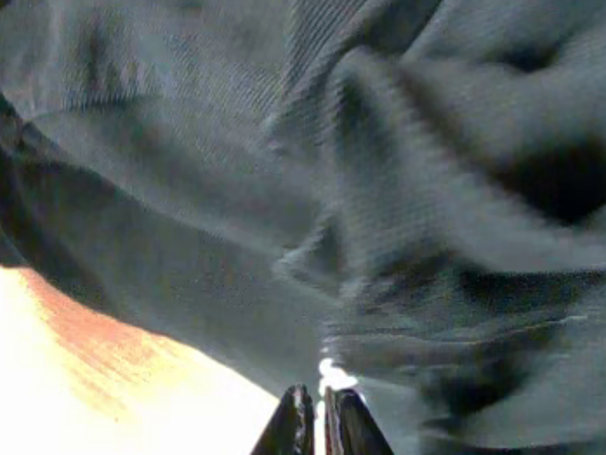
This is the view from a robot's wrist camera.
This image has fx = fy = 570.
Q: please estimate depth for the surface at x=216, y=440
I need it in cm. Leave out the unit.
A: 20.3
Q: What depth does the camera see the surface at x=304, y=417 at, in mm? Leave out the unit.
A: 80
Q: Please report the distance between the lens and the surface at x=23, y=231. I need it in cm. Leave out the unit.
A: 19.3
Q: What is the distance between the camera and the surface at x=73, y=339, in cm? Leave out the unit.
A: 23.0
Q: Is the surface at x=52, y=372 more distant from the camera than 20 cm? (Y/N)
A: Y
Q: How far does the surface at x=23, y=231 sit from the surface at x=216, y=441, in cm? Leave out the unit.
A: 9.8
